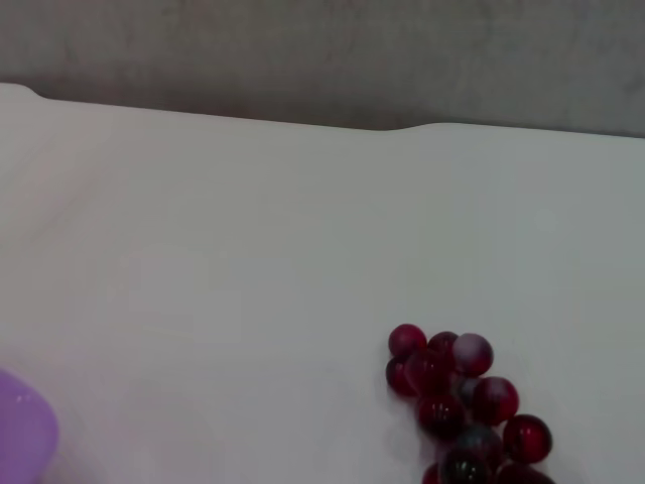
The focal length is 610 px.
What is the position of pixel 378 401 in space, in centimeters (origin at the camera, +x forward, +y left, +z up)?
(27.3, -2.2, -7.1)

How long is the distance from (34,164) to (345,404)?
1.057 ft

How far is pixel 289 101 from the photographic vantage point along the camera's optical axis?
52.6 cm

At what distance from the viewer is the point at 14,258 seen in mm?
370

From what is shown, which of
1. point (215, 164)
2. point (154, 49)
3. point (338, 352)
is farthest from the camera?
point (154, 49)

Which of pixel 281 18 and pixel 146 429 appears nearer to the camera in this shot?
pixel 146 429

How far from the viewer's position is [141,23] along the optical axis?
52.4 centimetres

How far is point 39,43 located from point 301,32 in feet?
0.84

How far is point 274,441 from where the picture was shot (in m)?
0.26

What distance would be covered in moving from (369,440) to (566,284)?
0.480 ft

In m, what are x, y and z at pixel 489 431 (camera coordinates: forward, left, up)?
(0.228, -0.059, -0.070)

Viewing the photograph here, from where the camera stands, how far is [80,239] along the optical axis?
38.2 centimetres

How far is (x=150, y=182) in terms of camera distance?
17.06 inches

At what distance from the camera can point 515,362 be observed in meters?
0.29

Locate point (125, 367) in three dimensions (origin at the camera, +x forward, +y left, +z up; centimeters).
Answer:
(29.5, 9.8, -6.0)

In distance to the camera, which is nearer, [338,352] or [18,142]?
[338,352]

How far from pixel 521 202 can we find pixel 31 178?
0.34 m

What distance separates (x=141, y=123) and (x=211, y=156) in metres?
0.09

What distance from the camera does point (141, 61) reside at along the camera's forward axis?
0.55 meters

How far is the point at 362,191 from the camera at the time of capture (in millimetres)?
412

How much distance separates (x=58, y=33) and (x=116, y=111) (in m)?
0.10

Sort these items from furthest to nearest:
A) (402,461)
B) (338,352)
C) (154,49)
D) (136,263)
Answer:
(154,49) → (136,263) → (338,352) → (402,461)

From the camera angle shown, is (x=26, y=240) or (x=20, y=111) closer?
(x=26, y=240)
